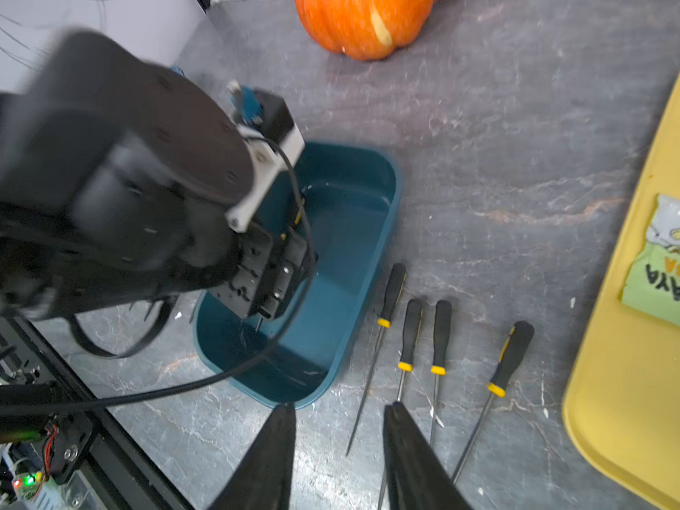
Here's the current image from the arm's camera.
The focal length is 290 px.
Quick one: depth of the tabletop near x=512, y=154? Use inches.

Maybe 12.2 inches.

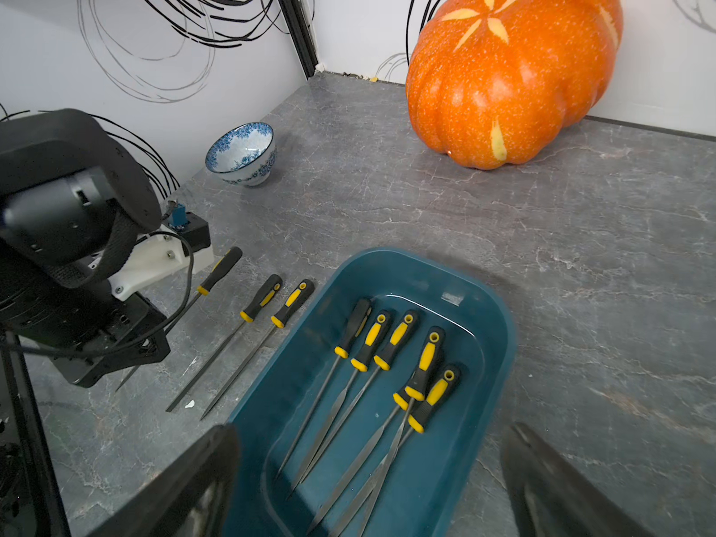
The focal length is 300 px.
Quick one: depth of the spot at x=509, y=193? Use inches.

Maybe 14.5 inches.

